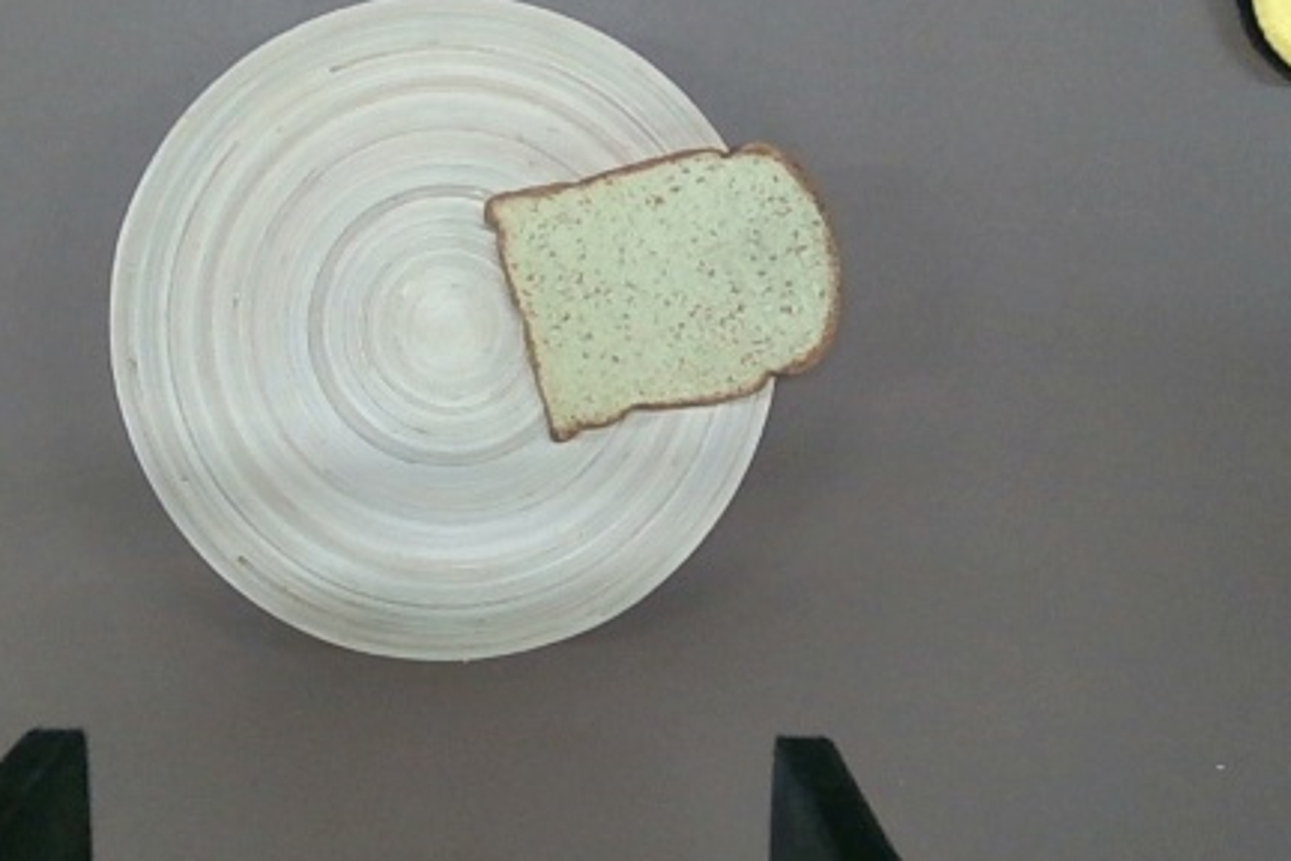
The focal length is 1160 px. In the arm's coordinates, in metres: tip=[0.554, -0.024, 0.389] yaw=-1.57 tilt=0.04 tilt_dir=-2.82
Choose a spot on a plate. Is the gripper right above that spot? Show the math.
Plate: pixel (306, 342)
Spot straight below the gripper: (476, 350)
Offset right in the picture ≈ -0.079 m
Offset up in the picture ≈ 0.007 m
Picture right, in the arm's axes = (cos(yaw), sin(yaw)) = (cos(-1.57), sin(-1.57)) = (0.001, -1.000)
Picture up, in the arm's axes = (-sin(yaw), cos(yaw)) = (1.000, 0.001)
Move = offset right × picture right + offset up × picture up = -0.079 × (0.001, -1.000) + 0.007 × (1.000, 0.001) = (0.007, 0.079) m
Target = tip + move = (0.554, -0.024) + (0.007, 0.079) = (0.561, 0.055) m
Distance to move = √(0.007² + 0.079²) = 0.079 m
Lined up (within 0.02 m)? 0.079 ≥ 0.02, so no
